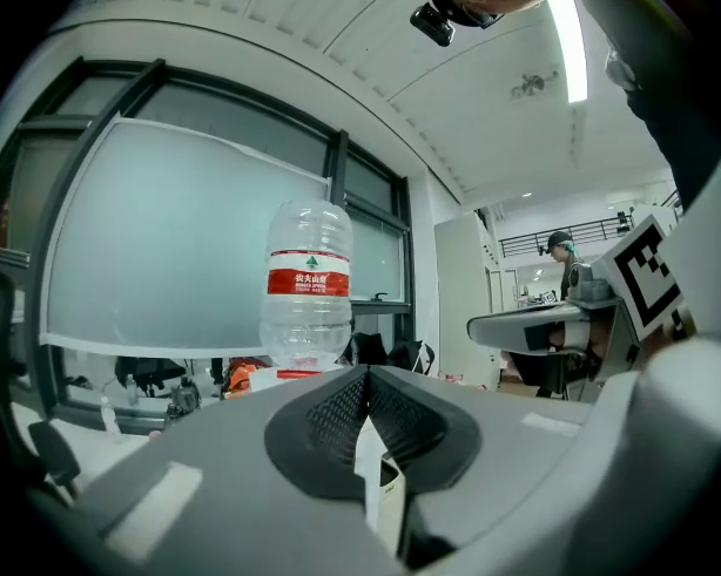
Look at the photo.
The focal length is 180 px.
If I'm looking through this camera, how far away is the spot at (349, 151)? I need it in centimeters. 143.9
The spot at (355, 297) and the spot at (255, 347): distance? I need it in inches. 29.0
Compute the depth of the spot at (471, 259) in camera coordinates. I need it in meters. 1.304
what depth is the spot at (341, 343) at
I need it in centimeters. 43.1
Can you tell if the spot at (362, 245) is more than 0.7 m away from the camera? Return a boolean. True
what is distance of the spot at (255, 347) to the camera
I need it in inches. 33.3
